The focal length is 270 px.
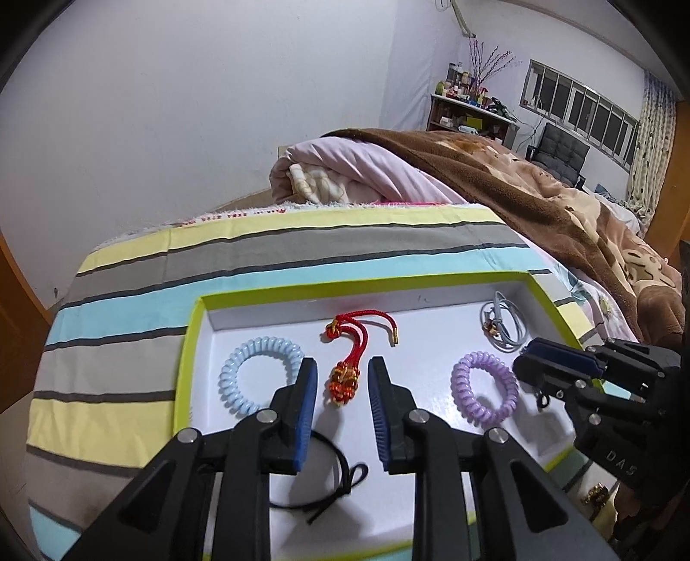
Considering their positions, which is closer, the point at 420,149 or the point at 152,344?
the point at 152,344

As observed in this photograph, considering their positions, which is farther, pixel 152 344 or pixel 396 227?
pixel 396 227

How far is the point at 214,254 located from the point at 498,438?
0.246 meters

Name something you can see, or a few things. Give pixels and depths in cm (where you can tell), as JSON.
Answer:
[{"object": "striped bedsheet", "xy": [130, 319], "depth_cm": 16.5}, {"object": "white tray", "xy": [276, 311], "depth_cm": 17.0}, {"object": "pale blue spiral hair tie", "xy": [259, 373]}, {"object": "red knotted cord charm", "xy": [345, 382]}]

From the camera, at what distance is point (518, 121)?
1550 mm

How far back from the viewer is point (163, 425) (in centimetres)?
11.9

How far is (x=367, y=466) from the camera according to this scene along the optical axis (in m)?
0.119

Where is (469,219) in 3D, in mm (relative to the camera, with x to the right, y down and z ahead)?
(175, -104, 318)

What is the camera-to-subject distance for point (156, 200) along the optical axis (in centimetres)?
83.8

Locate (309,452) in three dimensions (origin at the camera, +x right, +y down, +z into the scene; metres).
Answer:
(-0.016, 0.082, 0.122)

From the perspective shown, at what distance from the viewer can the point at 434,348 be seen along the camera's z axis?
17.6 centimetres

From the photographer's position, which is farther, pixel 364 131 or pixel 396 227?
pixel 364 131

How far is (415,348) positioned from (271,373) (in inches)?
3.85

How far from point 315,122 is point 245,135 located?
1.350 ft

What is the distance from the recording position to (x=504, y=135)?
1.519 m

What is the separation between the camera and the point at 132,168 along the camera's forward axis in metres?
0.677

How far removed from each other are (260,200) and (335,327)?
1234 millimetres

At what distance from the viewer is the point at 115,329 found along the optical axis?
15.7 cm
